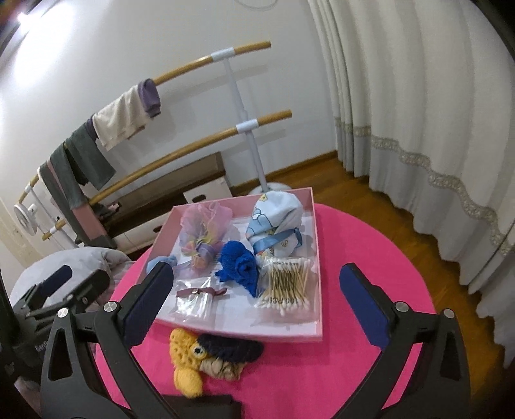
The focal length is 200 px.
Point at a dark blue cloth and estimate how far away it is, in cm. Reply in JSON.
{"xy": [240, 271], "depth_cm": 23.9}
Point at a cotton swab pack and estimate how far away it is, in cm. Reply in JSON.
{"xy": [286, 287], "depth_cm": 21.9}
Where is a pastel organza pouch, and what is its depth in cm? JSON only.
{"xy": [203, 238], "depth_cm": 31.8}
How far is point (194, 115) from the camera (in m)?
1.210
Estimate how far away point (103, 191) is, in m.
1.020
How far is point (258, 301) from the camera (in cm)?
22.2
